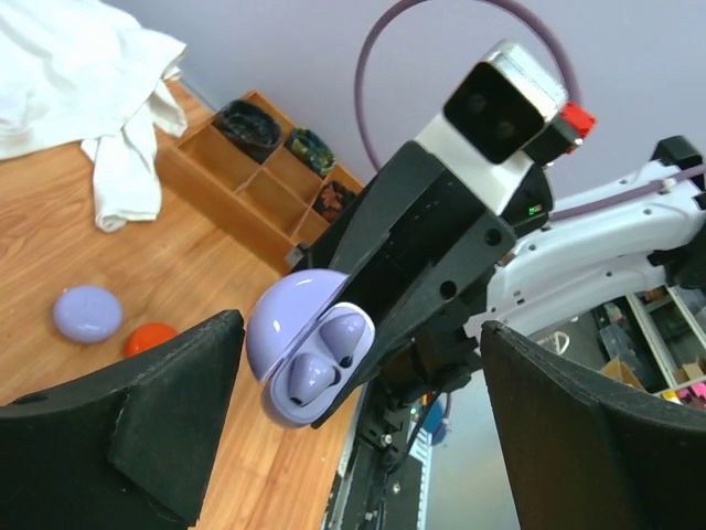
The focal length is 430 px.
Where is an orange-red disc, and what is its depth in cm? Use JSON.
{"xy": [152, 334], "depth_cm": 37.2}
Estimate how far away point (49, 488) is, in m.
0.06
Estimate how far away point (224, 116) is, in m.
0.56
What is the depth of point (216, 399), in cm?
12.4
